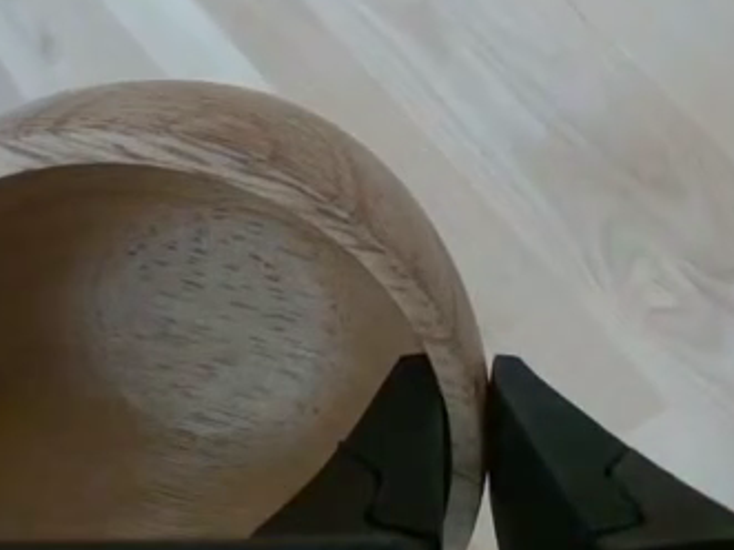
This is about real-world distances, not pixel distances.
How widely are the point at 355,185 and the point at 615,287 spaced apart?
0.264 metres

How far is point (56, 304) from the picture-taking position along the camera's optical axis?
13.8 centimetres

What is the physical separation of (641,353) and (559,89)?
13.0cm

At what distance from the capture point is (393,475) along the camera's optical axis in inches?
2.72

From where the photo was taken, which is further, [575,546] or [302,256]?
[302,256]

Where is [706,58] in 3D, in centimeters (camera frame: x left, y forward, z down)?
(-14.5, 30.0, -9.3)

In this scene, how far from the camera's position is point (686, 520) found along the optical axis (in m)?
0.059

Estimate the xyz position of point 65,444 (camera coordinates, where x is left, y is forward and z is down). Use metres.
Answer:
(0.060, 0.145, 0.034)

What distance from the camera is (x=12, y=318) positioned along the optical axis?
134 mm

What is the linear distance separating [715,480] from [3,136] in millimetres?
337

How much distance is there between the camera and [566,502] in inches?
2.49

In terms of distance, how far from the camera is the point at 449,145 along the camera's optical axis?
0.361 meters

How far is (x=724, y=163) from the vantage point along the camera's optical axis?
304 millimetres

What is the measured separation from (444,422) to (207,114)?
0.050 meters

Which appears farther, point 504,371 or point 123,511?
point 123,511

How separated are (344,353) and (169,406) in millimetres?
39

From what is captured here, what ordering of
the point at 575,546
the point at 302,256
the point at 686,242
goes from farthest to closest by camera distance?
the point at 686,242, the point at 302,256, the point at 575,546

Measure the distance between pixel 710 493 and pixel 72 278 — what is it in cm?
30.9

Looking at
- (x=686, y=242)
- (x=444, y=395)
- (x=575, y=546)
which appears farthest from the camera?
(x=686, y=242)

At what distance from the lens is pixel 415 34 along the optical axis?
358 mm

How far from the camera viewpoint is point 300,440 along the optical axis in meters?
0.148

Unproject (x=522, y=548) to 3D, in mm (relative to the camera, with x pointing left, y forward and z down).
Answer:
(-17, 77, 30)

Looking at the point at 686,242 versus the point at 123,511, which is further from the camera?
the point at 686,242
